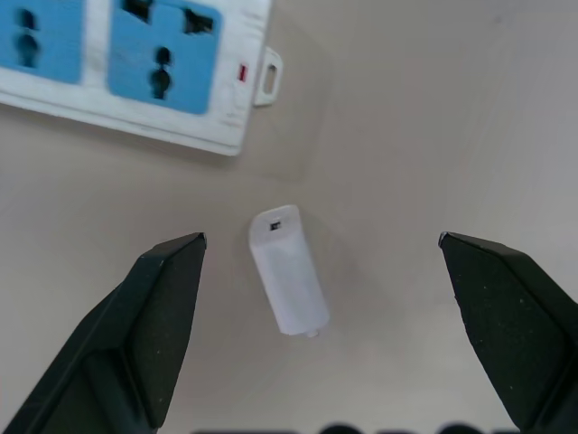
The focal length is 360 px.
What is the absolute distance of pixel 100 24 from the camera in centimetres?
11.1

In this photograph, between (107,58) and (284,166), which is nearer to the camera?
(107,58)

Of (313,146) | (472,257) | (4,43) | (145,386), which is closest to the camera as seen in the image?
(145,386)

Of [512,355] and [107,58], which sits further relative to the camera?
[107,58]

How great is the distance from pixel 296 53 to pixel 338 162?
0.048m

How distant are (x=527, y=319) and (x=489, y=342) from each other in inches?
0.62

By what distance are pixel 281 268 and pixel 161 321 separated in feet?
0.306

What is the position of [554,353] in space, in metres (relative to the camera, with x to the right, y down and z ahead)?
(0.046, 0.024, 0.061)

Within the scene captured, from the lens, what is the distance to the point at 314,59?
0.452ft

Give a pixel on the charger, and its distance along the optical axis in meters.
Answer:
(289, 268), 0.161 meters

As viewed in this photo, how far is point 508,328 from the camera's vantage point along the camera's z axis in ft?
0.241

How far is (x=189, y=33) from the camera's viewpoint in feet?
0.373

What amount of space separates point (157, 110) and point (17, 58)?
46 mm

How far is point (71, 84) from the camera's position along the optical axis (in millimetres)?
118

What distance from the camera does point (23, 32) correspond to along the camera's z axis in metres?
0.111

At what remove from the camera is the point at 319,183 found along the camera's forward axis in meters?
0.160

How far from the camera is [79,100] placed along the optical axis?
0.120m

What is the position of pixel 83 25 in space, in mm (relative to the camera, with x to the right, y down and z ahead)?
(-65, -61, 111)
